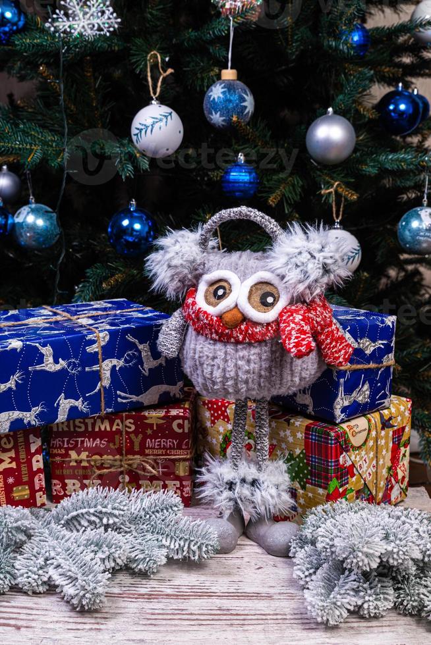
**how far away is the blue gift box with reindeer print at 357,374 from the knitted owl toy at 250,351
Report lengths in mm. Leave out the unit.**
184

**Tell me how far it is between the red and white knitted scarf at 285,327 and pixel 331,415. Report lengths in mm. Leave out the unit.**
184

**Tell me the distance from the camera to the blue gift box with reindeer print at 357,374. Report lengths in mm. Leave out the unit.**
1205

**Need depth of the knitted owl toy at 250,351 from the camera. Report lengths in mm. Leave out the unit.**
1093

